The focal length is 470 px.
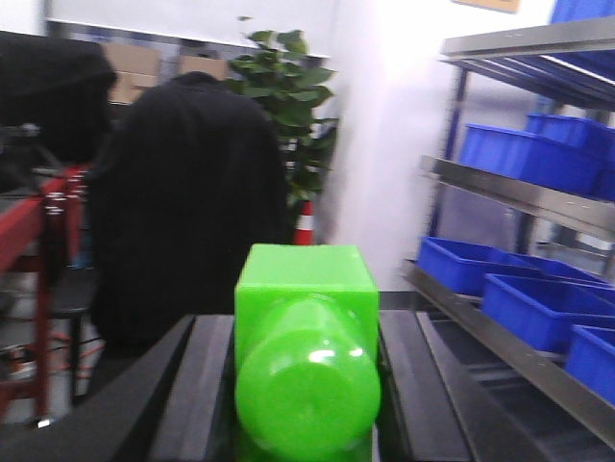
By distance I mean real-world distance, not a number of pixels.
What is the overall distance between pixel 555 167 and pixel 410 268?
83.3cm

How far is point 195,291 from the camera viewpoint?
1.297 meters

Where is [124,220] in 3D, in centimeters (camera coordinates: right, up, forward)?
(-45.4, -2.9, 125.2)

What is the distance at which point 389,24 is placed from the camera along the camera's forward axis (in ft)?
7.773

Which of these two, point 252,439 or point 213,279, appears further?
point 213,279

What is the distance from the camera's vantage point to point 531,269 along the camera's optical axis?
2.150 metres

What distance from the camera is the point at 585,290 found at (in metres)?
2.008

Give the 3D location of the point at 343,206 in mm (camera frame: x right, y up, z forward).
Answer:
(270, 20, 2730)

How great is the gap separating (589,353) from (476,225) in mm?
1270

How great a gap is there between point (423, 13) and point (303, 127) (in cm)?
88.8

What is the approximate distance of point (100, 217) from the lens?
1254 mm

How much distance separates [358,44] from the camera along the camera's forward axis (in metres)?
2.720

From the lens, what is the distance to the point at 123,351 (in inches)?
48.71

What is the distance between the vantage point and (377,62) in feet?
8.068

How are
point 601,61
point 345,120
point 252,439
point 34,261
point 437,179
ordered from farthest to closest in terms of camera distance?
point 345,120, point 437,179, point 601,61, point 34,261, point 252,439

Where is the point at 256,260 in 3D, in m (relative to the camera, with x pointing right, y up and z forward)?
(-0.009, -0.011, 0.107)

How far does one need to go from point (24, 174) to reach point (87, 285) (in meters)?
0.496

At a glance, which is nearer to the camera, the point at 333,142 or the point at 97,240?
the point at 97,240

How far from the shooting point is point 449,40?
6.768ft

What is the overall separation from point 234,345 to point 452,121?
2.345 m

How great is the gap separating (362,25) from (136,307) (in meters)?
2.077

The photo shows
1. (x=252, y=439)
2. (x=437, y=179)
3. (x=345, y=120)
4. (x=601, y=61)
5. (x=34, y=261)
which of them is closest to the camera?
(x=252, y=439)

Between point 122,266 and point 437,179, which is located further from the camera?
point 437,179
